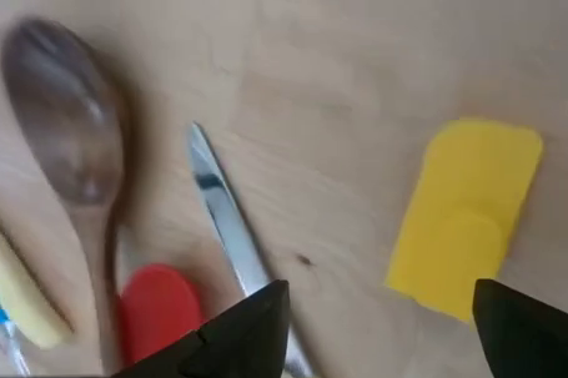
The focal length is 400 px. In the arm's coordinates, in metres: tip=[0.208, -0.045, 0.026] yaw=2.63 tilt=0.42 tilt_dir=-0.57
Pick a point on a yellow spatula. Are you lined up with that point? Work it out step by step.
Yellow spatula: pixel (465, 216)
Going straight down, the gripper lands at: (405, 261)
Offset right in the image ≈ 0.017 m
Offset up in the image ≈ 0.016 m
Image right, in the arm's axes = (cos(yaw), sin(yaw)) = (cos(2.63), sin(2.63)) = (-0.872, 0.490)
Image up, in the arm's axes = (-sin(yaw), cos(yaw)) = (-0.490, -0.872)
Move = offset right × image right + offset up × image up = 0.017 × (-0.872, 0.490) + 0.016 × (-0.490, -0.872) = (-0.023, -0.006) m
Target = tip + move = (0.208, -0.045) + (-0.023, -0.006) = (0.185, -0.051) m
Length of the move = √((-0.023)² + (-0.006)²) = 0.024 m
Lined up (within 0.02 m)? 0.024 ≥ 0.02, so no
